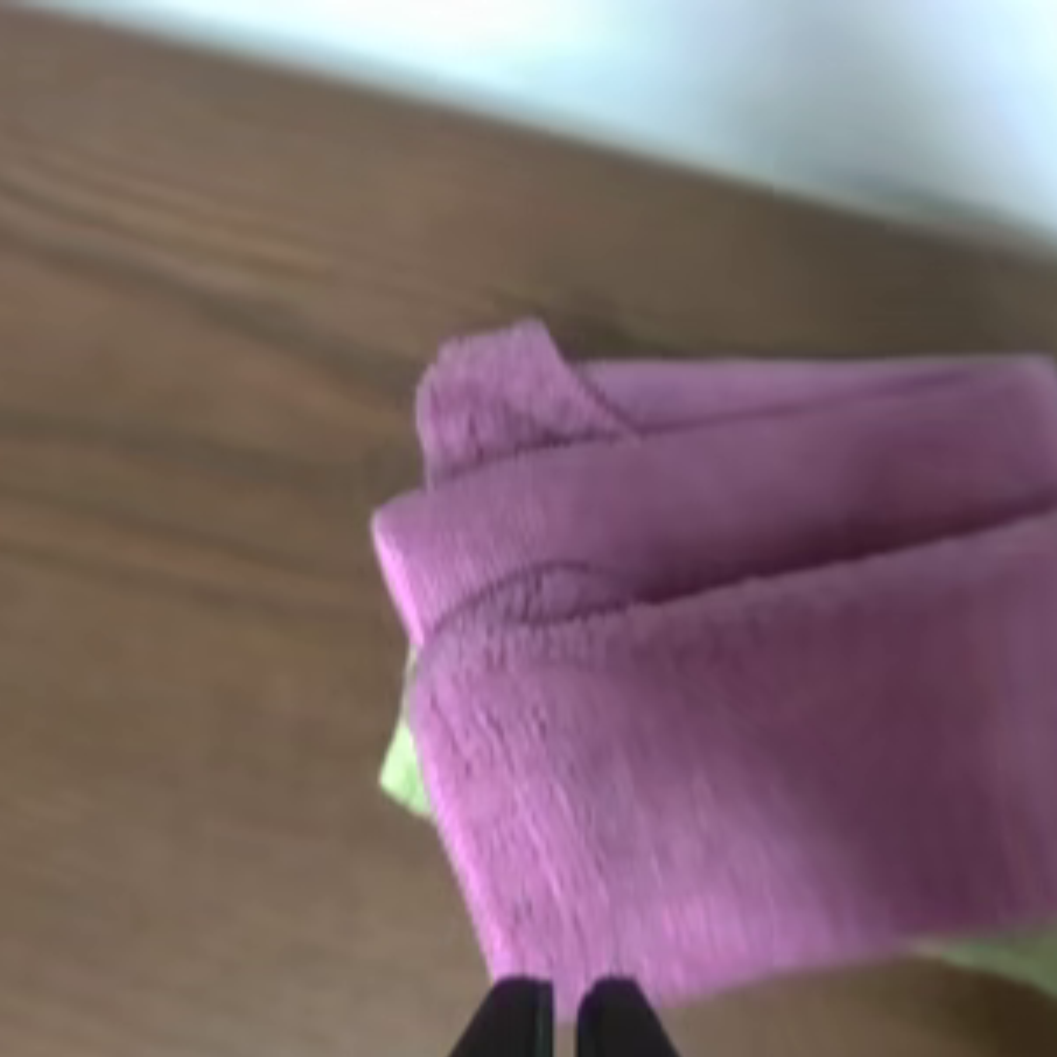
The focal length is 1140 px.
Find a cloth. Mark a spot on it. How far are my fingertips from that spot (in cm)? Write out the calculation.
Where the fingertips would meet: at (546, 1033), depth ≈ 9.5 cm
Cloth: at (785, 582), depth ≈ 21.1 cm
Ahead = object depth - fingertip depth = 21.1 - 9.5 = 11.6 cm
Right of the fingertips ≈ 4.3 cm
Down from the fingertips ≈ -4.3 cm
Straight-line distance = sqrt(ahead^2 + right^2 + down^2) = sqrt(11.6^2 + 4.3^2 + (-4.3)^2) = 13.1 cm
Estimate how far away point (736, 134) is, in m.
0.337
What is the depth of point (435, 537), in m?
0.231
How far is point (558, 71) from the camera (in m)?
0.339
